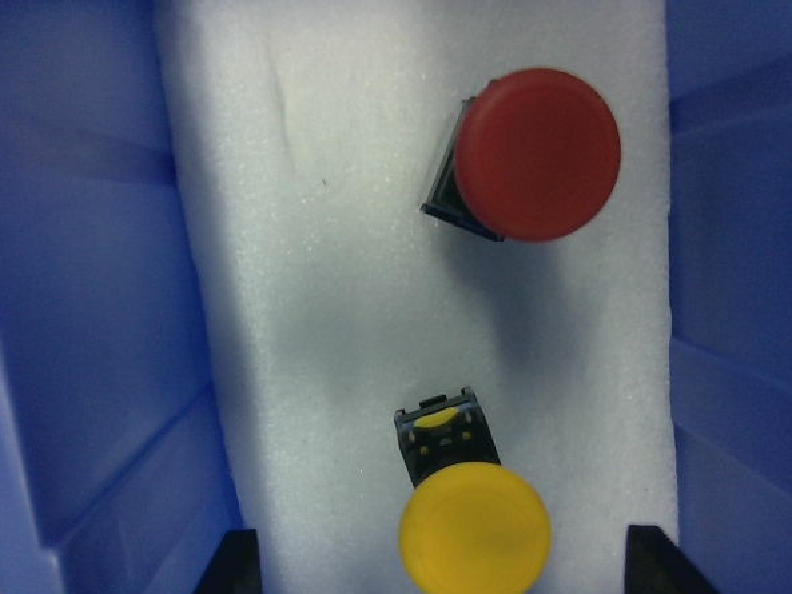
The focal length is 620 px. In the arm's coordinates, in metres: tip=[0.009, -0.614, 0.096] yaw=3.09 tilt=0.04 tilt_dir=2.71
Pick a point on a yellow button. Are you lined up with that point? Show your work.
Yellow button: pixel (476, 534)
Where the gripper would land: (437, 544)
Error right in the picture ≈ 0.009 m
Error up in the picture ≈ 0.006 m
Picture right, in the arm's axes = (cos(yaw), sin(yaw)) = (cos(3.09), sin(3.09)) = (-0.999, 0.052)
Picture up, in the arm's axes = (-sin(yaw), cos(yaw)) = (-0.052, -0.999)
Move = error right × picture right + error up × picture up = 0.009 × (-0.999, 0.052) + 0.006 × (-0.052, -0.999) = (-0.009, -0.006) m
Target = tip + move = (0.009, -0.614) + (-0.009, -0.006) = (0.000, -0.620) m
Distance to move = √((-0.009)² + (-0.006)²) = 0.011 m
Lined up (within 0.02 m)? 0.011 < 0.02, so yes
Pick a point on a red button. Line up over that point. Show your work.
Red button: pixel (541, 154)
Where the gripper would land: (437, 544)
Error right in the picture ≈ 0.023 m
Error up in the picture ≈ 0.096 m
Picture right, in the arm's axes = (cos(yaw), sin(yaw)) = (cos(3.09), sin(3.09)) = (-0.999, 0.052)
Picture up, in the arm's axes = (-sin(yaw), cos(yaw)) = (-0.052, -0.999)
Move = error right × picture right + error up × picture up = 0.023 × (-0.999, 0.052) + 0.096 × (-0.052, -0.999) = (-0.028, -0.095) m
Target = tip + move = (0.009, -0.614) + (-0.028, -0.095) = (-0.019, -0.709) m
Distance to move = √((-0.028)² + (-0.095)²) = 0.099 m
Already lined up (within 0.02 m)? 0.099 ≥ 0.02, so no
